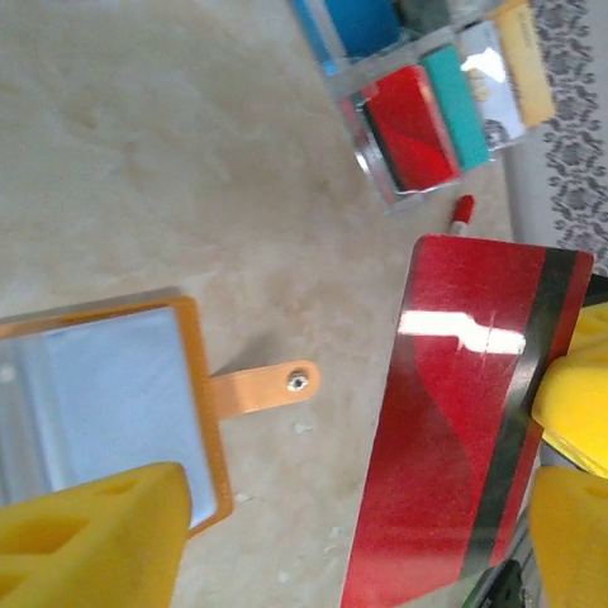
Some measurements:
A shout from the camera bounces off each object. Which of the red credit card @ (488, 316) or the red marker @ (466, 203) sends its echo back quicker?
The red credit card
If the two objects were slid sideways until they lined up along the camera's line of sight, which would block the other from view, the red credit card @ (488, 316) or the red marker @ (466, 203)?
The red credit card
